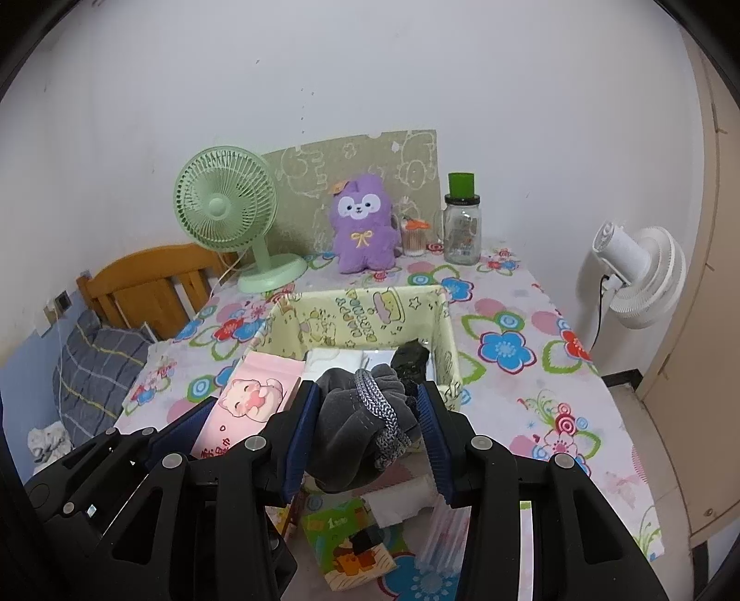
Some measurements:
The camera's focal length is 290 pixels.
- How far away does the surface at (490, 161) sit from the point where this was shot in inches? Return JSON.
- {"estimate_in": 21.7}
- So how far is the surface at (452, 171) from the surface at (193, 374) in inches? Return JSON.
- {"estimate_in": 26.2}
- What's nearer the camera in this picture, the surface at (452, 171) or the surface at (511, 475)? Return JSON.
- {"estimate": "surface at (511, 475)"}
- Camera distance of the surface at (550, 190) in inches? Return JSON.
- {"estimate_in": 22.1}
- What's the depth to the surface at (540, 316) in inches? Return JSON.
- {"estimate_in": 15.2}
